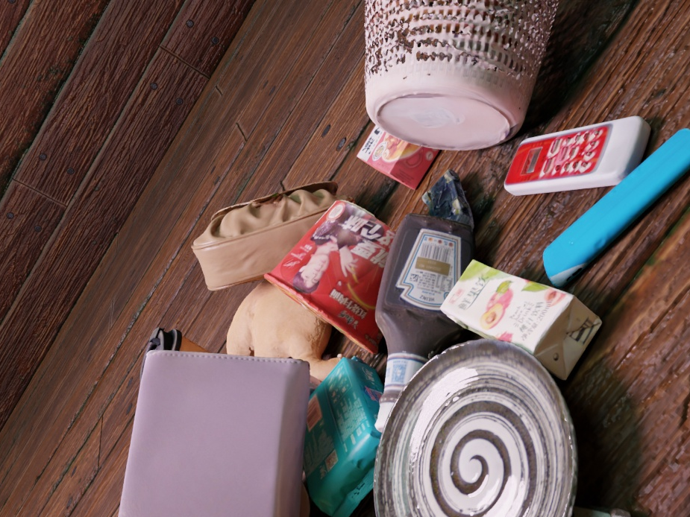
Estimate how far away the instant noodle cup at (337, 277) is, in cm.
68.8
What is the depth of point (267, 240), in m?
0.794
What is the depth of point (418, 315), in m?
0.568
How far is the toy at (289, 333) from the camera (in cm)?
81.2
